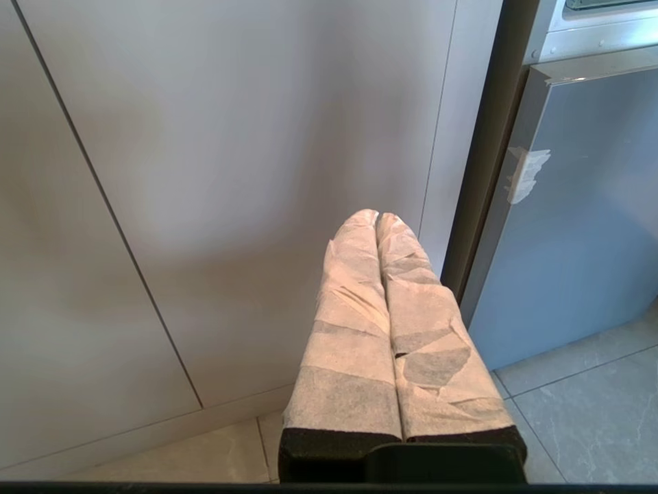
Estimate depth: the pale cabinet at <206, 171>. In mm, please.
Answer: Maybe 557 mm.
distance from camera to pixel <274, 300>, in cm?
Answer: I'd say 76.3 cm.
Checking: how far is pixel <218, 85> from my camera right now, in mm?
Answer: The depth is 493 mm.
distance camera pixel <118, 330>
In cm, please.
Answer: It's 67.8 cm away.
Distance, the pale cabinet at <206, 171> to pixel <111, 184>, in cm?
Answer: About 10.9 cm.
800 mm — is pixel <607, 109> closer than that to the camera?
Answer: yes
